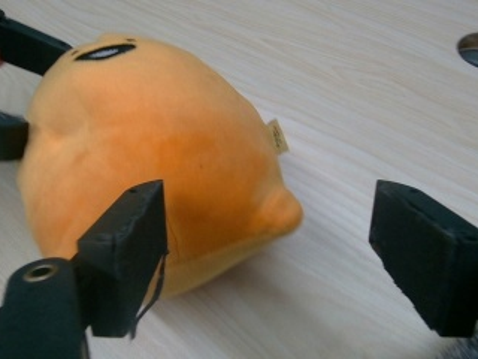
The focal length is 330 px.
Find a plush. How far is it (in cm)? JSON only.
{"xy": [139, 118], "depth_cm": 12.9}
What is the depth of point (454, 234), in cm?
6.8
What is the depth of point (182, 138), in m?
0.12
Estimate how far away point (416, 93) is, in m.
0.25
